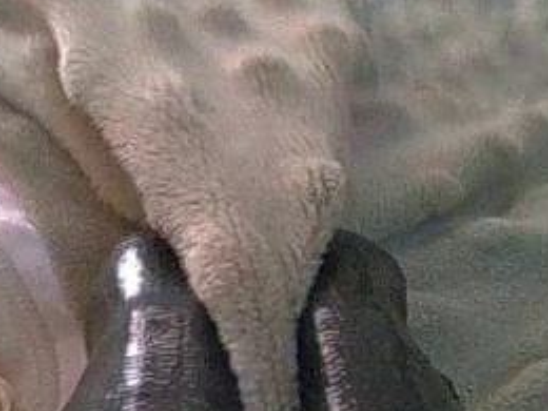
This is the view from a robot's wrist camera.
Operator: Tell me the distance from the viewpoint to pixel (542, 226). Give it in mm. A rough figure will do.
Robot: 128 millimeters
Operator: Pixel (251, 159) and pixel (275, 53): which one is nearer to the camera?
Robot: pixel (251, 159)
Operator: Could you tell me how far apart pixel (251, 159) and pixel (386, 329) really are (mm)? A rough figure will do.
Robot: 25 millimeters
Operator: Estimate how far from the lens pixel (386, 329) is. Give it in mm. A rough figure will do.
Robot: 72 millimeters
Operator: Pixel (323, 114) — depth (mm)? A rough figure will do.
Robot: 106 millimeters
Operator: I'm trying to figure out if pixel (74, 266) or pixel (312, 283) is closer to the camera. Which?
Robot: pixel (312, 283)
